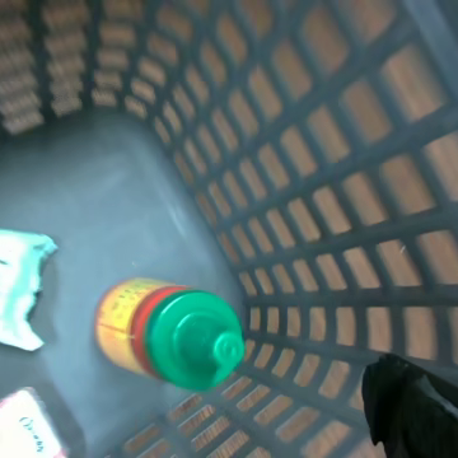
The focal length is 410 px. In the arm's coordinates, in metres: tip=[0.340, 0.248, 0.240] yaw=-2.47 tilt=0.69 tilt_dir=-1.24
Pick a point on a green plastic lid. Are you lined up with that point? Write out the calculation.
Green plastic lid: pixel (194, 336)
Spot straight below the gripper: (105, 336)
Error right in the image ~ 0.024 m
Error up in the image ~ 0.005 m
Image right, in the arm's axes = (cos(yaw), sin(yaw)) = (cos(-2.47), sin(-2.47)) = (-0.783, -0.622)
Image up, in the arm's axes = (-sin(yaw), cos(yaw)) = (0.622, -0.783)
Move = error right * image right + error up * image up = 0.024 * (-0.783, -0.622) + 0.005 * (0.622, -0.783) = (-0.016, -0.019) m
Target = tip + move = (0.340, 0.248) + (-0.016, -0.019) = (0.324, 0.229) m
Distance to move = sqrt((-0.016)**2 + (-0.019)**2) = 0.025 m
Lined up (within 0.02 m)? 0.025 >= 0.02, so no
